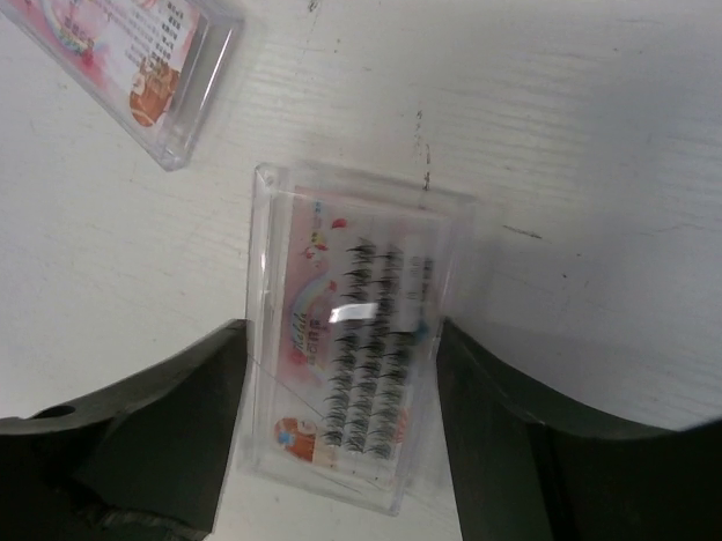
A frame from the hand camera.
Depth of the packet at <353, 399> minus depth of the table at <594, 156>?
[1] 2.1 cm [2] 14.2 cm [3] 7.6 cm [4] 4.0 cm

4

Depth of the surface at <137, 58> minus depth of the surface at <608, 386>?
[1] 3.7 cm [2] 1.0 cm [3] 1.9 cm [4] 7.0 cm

1

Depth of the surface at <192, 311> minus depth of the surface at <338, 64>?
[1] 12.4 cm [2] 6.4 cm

2

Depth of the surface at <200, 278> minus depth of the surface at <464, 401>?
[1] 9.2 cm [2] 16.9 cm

1

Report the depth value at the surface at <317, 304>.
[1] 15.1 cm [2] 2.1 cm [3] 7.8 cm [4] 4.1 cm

1

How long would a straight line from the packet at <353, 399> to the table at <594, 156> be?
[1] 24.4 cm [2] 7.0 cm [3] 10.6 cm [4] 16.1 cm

3

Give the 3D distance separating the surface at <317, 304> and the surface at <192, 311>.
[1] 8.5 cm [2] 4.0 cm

1

